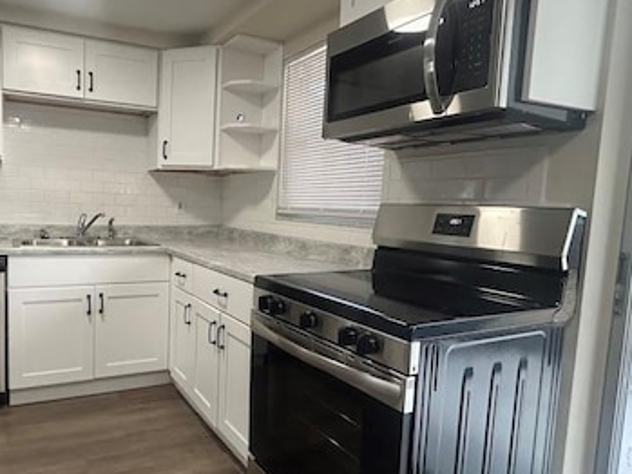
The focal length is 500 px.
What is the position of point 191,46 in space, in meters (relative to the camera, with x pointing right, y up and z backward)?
(-0.88, 1.32, -3.42)

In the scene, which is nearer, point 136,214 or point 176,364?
point 176,364

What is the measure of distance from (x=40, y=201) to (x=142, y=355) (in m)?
1.29

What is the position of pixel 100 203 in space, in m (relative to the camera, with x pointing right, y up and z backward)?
(-1.55, 0.24, -3.40)

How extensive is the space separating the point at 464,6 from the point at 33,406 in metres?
2.84

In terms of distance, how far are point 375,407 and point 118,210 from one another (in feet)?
8.97

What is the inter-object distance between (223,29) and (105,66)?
0.79m

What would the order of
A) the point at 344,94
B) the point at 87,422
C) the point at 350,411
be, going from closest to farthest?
the point at 350,411
the point at 344,94
the point at 87,422

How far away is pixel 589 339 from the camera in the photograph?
167 cm

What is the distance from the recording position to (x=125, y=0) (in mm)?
2736

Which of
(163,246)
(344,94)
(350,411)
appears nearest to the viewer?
(350,411)

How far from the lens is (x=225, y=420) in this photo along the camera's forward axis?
2.27m

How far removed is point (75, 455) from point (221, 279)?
1.08 m

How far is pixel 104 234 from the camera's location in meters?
3.38

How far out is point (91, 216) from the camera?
338 centimetres

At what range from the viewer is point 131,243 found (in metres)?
3.36

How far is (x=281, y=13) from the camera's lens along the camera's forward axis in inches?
109

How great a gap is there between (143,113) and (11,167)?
97cm

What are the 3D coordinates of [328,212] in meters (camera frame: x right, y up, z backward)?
(0.05, 0.13, -2.81)

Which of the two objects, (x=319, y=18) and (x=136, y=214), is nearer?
(x=319, y=18)

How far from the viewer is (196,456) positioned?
228cm

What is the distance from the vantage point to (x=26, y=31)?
9.24ft

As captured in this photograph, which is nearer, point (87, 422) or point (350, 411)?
point (350, 411)
